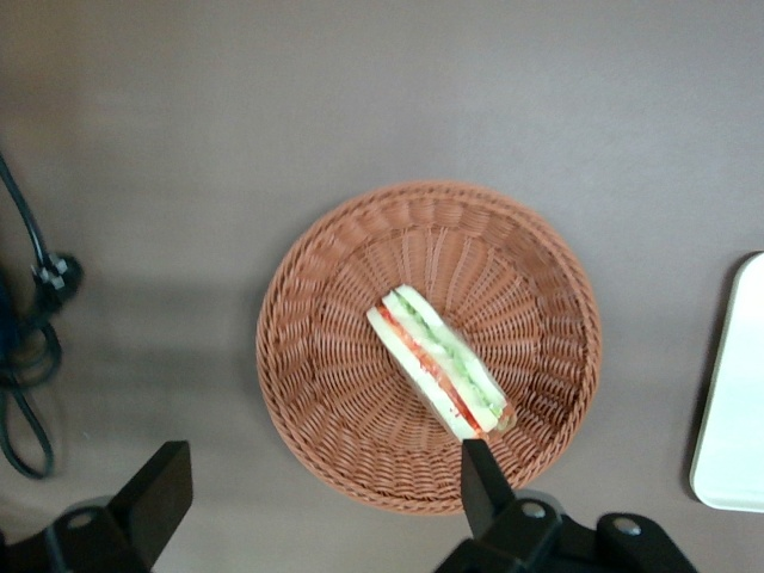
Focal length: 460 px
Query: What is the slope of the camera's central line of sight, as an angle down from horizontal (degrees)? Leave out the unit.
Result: 80
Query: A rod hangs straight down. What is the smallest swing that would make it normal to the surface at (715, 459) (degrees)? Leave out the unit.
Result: 1
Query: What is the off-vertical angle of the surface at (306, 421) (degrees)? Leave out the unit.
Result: 30
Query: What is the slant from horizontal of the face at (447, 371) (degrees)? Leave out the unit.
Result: 49
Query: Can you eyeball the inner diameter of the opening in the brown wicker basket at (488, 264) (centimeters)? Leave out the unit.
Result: 27.4
